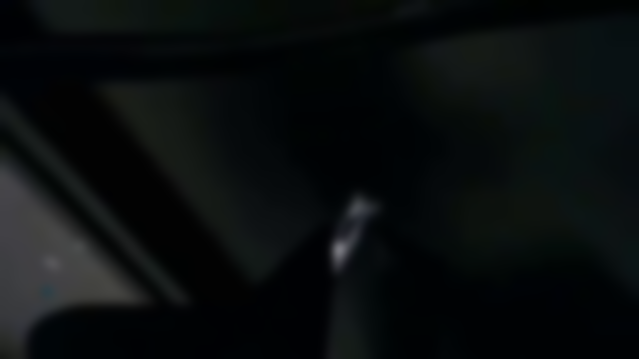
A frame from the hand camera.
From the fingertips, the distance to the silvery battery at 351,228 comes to 7 mm.
